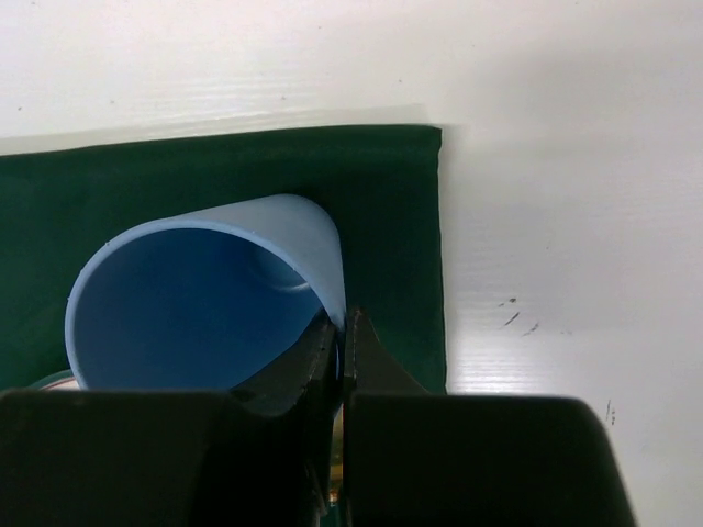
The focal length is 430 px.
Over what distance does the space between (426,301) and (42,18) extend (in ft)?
0.88

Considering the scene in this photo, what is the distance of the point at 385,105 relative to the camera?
23.6cm

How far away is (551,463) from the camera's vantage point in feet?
0.10

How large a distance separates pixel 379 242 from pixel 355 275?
2.4cm

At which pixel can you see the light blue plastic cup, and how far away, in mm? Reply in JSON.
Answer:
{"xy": [192, 313], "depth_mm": 177}

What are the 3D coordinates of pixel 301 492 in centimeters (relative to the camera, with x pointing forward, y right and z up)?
(6.5, -0.9, -3.5)

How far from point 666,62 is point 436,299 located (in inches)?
6.80

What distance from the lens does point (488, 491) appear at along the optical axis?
2.9 centimetres

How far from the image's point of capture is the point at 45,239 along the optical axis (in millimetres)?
262

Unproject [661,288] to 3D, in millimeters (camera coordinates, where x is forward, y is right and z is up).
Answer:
(246, 173, -16)

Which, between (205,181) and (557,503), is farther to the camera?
(205,181)

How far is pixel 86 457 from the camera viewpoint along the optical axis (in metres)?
0.03

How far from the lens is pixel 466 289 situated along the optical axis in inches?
10.04

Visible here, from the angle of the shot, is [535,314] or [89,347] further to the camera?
[535,314]

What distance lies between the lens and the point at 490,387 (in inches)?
10.53

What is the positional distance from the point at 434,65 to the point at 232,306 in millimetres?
163

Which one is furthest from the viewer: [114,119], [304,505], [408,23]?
[114,119]

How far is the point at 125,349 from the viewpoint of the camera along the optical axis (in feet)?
0.47
